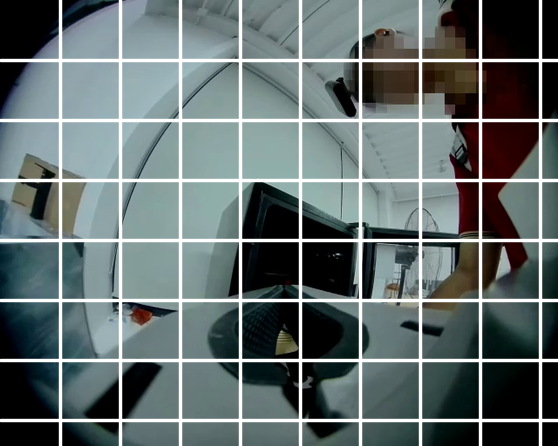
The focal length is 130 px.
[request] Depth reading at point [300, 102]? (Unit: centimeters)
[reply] 128.5 centimeters
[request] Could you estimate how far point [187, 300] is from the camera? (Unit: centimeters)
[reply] 58.9 centimeters
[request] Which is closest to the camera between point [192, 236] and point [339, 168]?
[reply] Point [192, 236]
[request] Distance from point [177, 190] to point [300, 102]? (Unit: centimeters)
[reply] 169.3 centimeters
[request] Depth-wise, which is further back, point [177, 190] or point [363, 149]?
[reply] Point [363, 149]
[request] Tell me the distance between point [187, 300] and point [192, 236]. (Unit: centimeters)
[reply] 36.8 centimeters
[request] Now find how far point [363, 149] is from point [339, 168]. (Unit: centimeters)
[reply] 76.8 centimeters
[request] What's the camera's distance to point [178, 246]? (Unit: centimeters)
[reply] 59.7 centimeters
